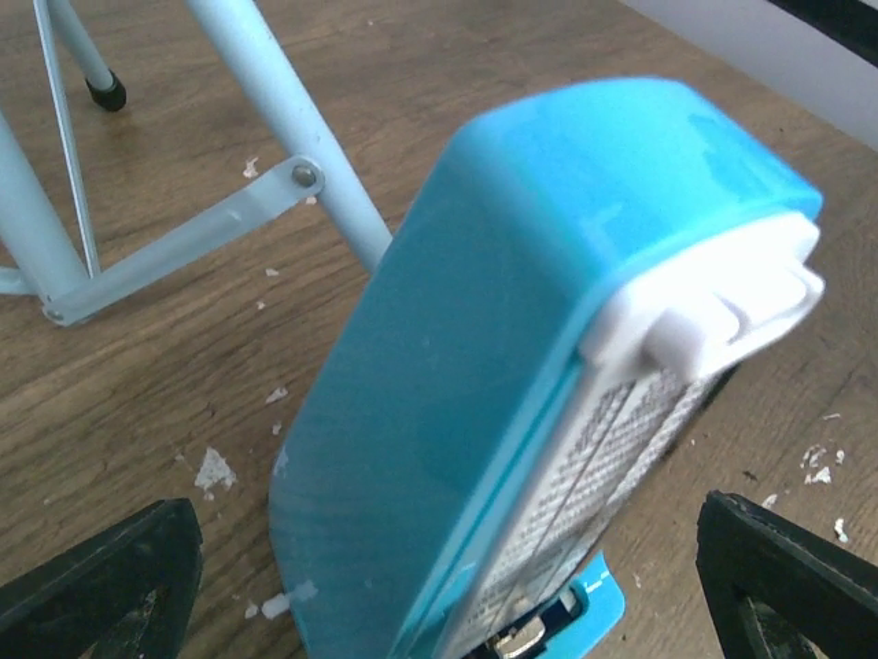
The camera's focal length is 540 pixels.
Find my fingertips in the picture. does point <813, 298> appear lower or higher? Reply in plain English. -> In the picture, point <813, 298> appears higher than the fingertips.
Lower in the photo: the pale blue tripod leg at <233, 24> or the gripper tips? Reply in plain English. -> The gripper tips are lower in the photo.
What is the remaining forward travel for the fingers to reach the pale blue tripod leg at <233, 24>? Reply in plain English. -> The pale blue tripod leg at <233, 24>: 60 mm.
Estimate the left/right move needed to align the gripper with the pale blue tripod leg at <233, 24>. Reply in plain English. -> It comes to 46 mm to the left.
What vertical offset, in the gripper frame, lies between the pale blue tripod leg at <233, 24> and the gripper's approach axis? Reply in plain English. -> That's 84 mm up, gripper frame.
